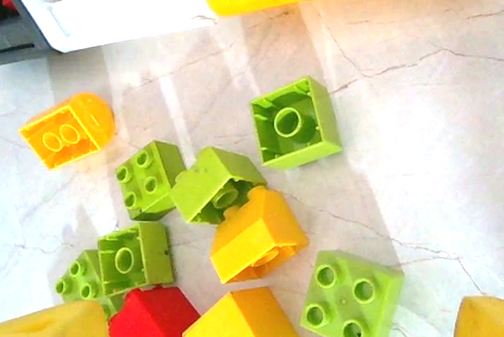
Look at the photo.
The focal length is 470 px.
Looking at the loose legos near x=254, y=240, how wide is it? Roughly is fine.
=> Roughly 4 centimetres.
